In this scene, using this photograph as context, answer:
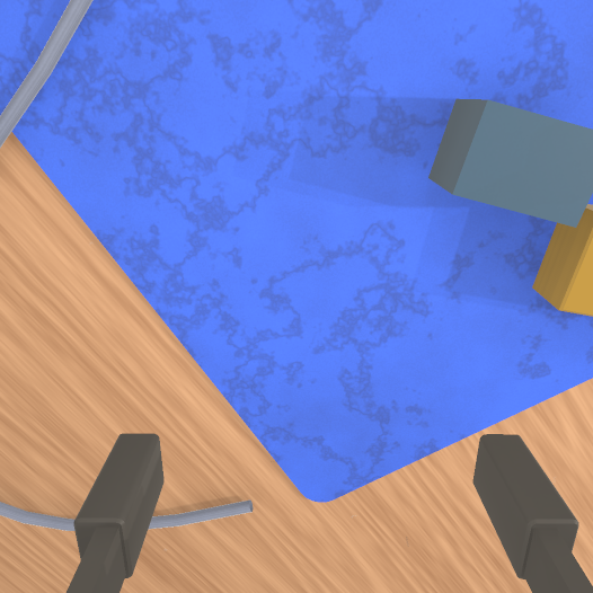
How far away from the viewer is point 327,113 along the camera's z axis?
185 mm

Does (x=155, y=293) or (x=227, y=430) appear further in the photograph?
(x=227, y=430)

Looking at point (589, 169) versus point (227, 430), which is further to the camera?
point (227, 430)

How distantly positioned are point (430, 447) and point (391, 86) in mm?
161

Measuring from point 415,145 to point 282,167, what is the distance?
0.051m

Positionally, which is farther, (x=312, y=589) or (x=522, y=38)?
(x=312, y=589)

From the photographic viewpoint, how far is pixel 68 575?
28.0cm

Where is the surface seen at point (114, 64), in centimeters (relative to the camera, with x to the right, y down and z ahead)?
(-6.6, -8.3, 18.0)

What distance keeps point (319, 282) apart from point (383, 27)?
9.7 centimetres

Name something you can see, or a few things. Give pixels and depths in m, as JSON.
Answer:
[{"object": "block", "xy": [520, 160], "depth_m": 0.156}]

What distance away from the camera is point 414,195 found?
19.5 centimetres

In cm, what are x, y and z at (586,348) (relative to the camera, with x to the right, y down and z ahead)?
(12.6, 2.3, 21.8)

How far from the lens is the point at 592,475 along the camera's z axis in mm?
246

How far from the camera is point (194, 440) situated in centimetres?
24.4

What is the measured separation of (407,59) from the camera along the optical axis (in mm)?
177

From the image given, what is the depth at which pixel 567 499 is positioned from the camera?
252mm

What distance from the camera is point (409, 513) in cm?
25.8

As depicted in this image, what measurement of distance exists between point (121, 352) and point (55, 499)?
3.86 inches
